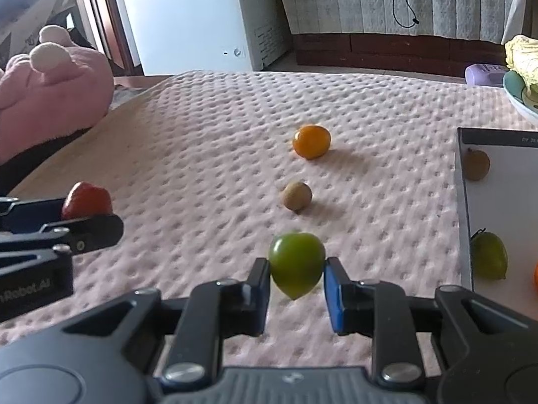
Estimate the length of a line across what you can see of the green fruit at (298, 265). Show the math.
Physical size ≈ 2.7 cm
Opposite edges: (293, 232), (303, 295)
Size in pixels = √((303 - 293)² + (295 - 232)²) = 64 px
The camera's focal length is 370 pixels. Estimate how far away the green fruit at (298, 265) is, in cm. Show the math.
Distance from the camera = focal length × physical size / size in pixels = 370 × 2.7 / 64 = 15.6 cm
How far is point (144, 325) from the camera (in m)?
0.074
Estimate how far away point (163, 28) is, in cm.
189.6
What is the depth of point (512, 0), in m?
1.256
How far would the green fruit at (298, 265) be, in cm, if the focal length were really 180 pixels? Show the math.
Distance from the camera = focal length × physical size / size in pixels = 180 × 2.7 / 64 = 7.6 cm
